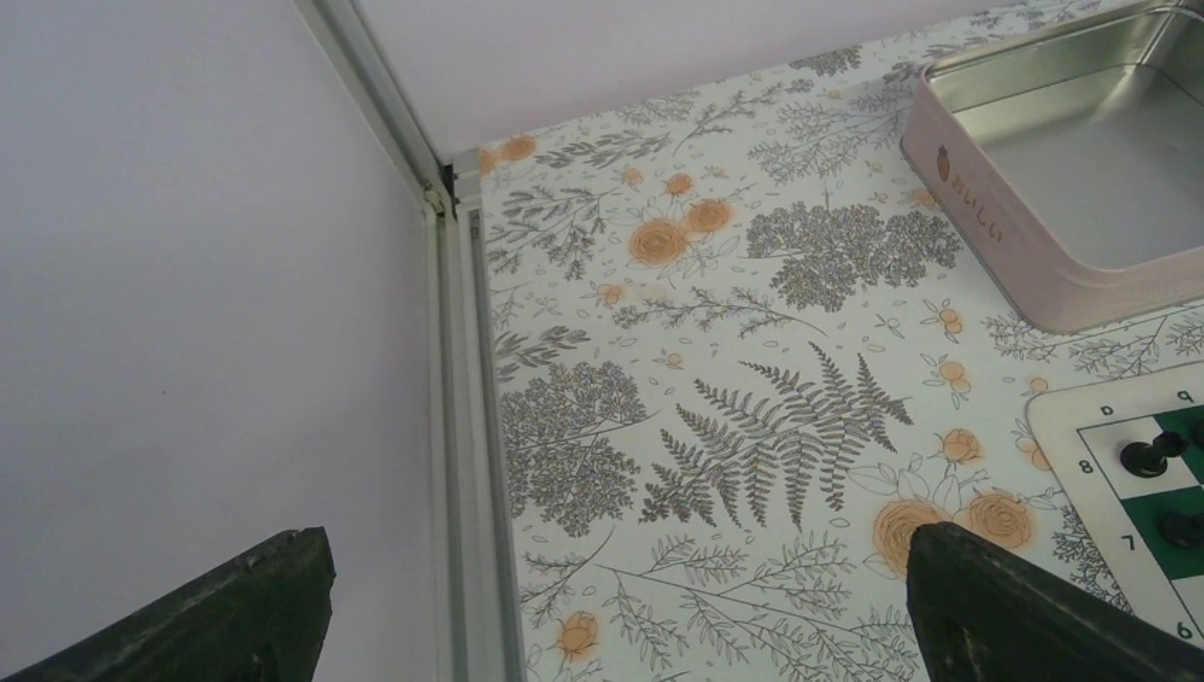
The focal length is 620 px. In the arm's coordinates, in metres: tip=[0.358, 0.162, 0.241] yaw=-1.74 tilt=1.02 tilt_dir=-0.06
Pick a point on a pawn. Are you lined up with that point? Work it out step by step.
Pawn: at (1143, 458)
Going straight down, the gripper lands at: (701, 676)
Offset right in the image ~ 0.218 m
Offset up in the image ~ 0.088 m
Image right, in the arm's axes = (cos(yaw), sin(yaw)) = (cos(-1.74), sin(-1.74)) = (-0.168, -0.986)
Image up, in the arm's axes = (-sin(yaw), cos(yaw)) = (0.986, -0.168)
Move = offset right * image right + offset up * image up = 0.218 * (-0.168, -0.986) + 0.088 * (0.986, -0.168) = (0.050, -0.230) m
New position = tip + move = (0.358, 0.162) + (0.050, -0.230) = (0.408, -0.068) m
Distance to move = sqrt(0.050**2 + (-0.230)**2) = 0.235 m
Lined up (within 0.02 m)? 0.235 >= 0.02, so no
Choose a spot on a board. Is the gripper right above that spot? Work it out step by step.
Board: at (1096, 418)
Going straight down, the gripper lands at: (701, 676)
Offset right in the image ~ 0.211 m
Offset up in the image ~ 0.113 m
Image right, in the arm's axes = (cos(yaw), sin(yaw)) = (cos(-1.74), sin(-1.74)) = (-0.168, -0.986)
Image up, in the arm's axes = (-sin(yaw), cos(yaw)) = (0.986, -0.168)
Move = offset right * image right + offset up * image up = 0.211 * (-0.168, -0.986) + 0.113 * (0.986, -0.168) = (0.076, -0.227) m
New position = tip + move = (0.358, 0.162) + (0.076, -0.227) = (0.434, -0.065) m
Distance to move = sqrt(0.076**2 + (-0.227)**2) = 0.239 m
Lined up (within 0.02 m)? 0.239 >= 0.02, so no
